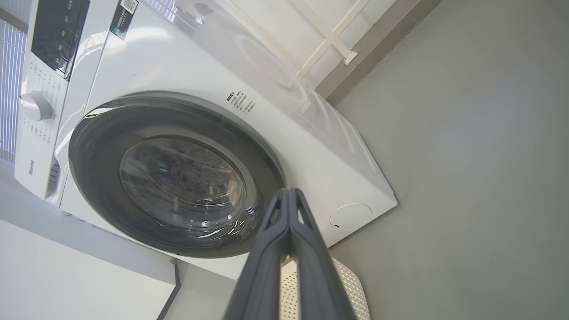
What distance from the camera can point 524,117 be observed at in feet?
1.407

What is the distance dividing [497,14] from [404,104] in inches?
14.10

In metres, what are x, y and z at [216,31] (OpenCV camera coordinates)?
(-0.131, -0.250, 0.421)

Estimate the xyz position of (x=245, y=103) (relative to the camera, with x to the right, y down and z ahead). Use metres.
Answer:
(-0.066, -0.097, 0.378)

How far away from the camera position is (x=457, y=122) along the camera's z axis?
0.550 meters

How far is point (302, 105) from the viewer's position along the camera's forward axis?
0.500m

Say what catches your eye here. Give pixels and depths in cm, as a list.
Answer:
- control panel (54,31): 32.3 cm
- door (95,178): 45.3 cm

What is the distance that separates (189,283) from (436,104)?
1623mm

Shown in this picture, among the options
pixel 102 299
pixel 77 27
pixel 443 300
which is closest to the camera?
pixel 77 27

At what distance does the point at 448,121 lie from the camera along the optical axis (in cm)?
57.2

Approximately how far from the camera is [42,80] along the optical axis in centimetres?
36.9

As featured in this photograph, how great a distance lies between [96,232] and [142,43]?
1732 millimetres

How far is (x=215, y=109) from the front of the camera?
1.205ft

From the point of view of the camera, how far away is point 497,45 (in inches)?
22.32

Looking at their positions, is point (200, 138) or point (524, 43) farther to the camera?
point (524, 43)

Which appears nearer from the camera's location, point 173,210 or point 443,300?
point 443,300

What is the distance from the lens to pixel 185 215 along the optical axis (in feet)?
1.942

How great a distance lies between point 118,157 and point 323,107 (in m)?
0.520
